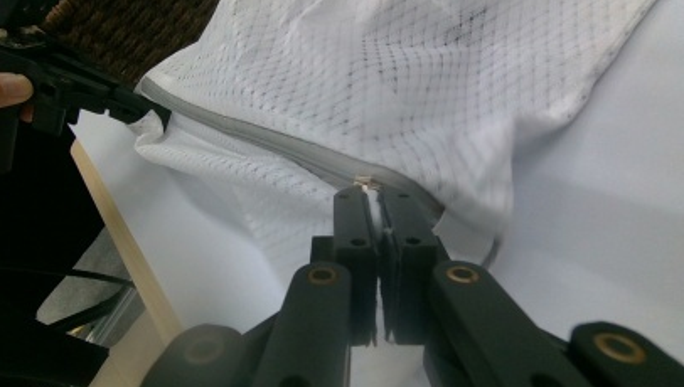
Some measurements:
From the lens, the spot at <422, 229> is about 0.086 meters away.
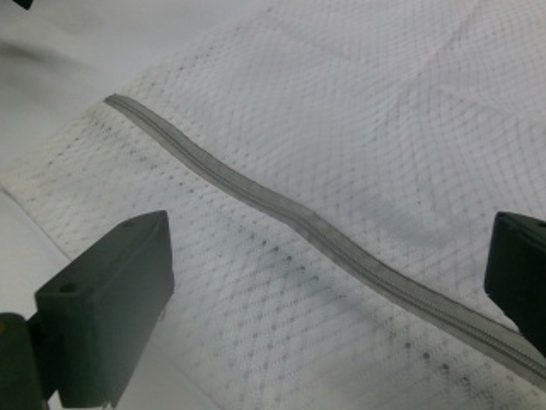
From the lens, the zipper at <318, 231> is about 0.163 meters away.
